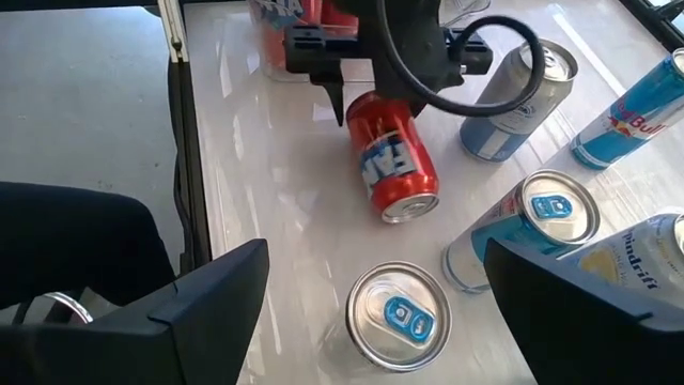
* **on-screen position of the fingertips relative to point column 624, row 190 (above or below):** below
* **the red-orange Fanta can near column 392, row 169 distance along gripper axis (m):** 0.177
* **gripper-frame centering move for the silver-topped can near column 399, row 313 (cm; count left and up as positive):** (-1.5, -5.9)
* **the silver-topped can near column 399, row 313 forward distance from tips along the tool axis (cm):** 4.2
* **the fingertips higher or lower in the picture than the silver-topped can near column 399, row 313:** higher
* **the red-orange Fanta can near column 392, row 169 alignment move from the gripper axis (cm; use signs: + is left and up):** (-2.6, -2.6)
